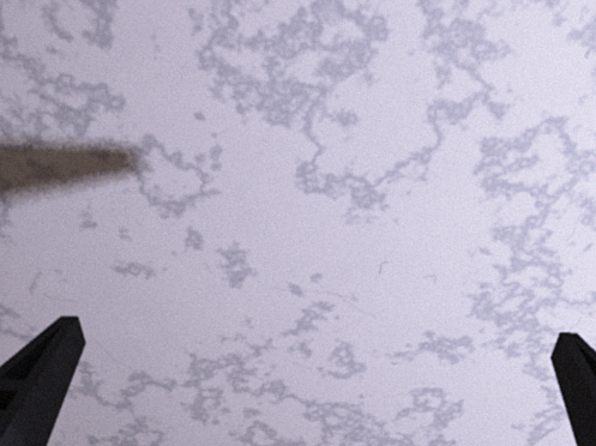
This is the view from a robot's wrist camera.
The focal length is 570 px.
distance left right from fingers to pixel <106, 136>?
8.0 centimetres left.

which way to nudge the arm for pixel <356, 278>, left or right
Right.

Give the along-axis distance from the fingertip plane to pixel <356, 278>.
9.3 centimetres.

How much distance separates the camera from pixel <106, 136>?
20.7 centimetres.

